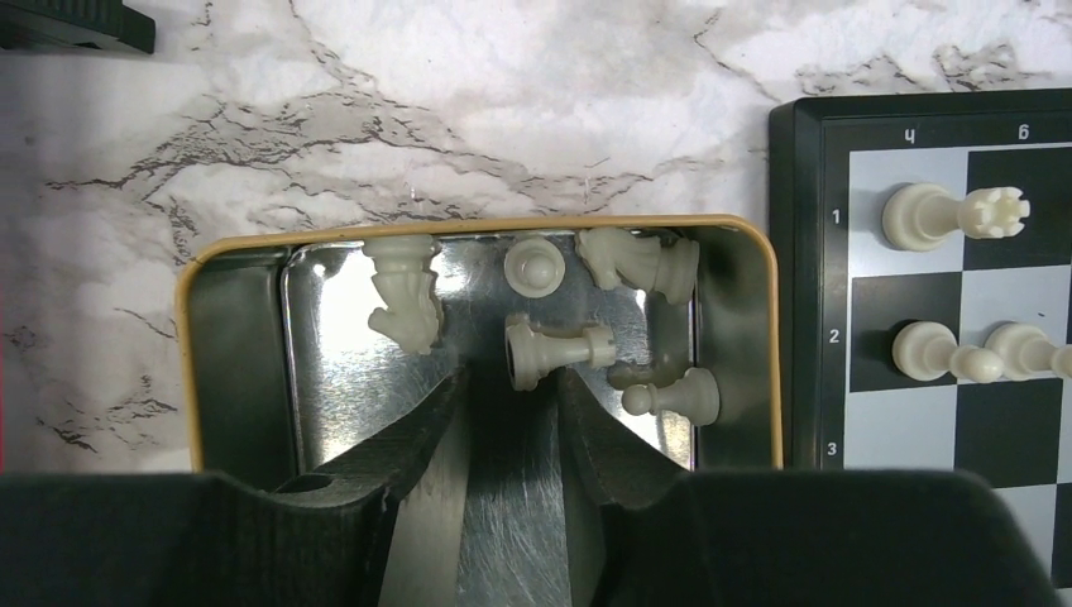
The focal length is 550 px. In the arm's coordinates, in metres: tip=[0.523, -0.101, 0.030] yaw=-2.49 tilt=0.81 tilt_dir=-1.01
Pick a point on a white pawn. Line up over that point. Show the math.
White pawn: pixel (928, 354)
Going straight down, the gripper lands at: (514, 379)
Gap right in the picture ≈ 0.107 m
Gap up in the picture ≈ 0.008 m
Picture right, in the arm's axes = (cos(yaw), sin(yaw)) = (cos(-2.49), sin(-2.49)) = (-0.795, -0.606)
Picture up, in the arm's axes = (-sin(yaw), cos(yaw)) = (0.606, -0.795)
Move = gap right × picture right + gap up × picture up = 0.107 × (-0.795, -0.606) + 0.008 × (0.606, -0.795) = (-0.080, -0.071) m
New position = tip + move = (0.523, -0.101) + (-0.080, -0.071) = (0.443, -0.172) m
Length of the move = √((-0.080)² + (-0.071)²) = 0.107 m
Lined up before the move (within 0.02 m)? 0.107 ≥ 0.02, so no
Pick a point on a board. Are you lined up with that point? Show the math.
Board: pixel (857, 146)
Going straight down, the gripper lands at: (514, 379)
Gap right in the picture ≈ 0.089 m
Gap up in the picture ≈ 0.062 m
Picture right, in the arm's axes = (cos(yaw), sin(yaw)) = (cos(-2.49), sin(-2.49)) = (-0.795, -0.606)
Picture up, in the arm's axes = (-sin(yaw), cos(yaw)) = (0.606, -0.795)
Move = gap right × picture right + gap up × picture up = 0.089 × (-0.795, -0.606) + 0.062 × (0.606, -0.795) = (-0.033, -0.103) m
New position = tip + move = (0.523, -0.101) + (-0.033, -0.103) = (0.490, -0.204) m
Length of the move = √((-0.033)² + (-0.103)²) = 0.108 m
Lined up (within 0.02 m)? 0.108 ≥ 0.02, so no
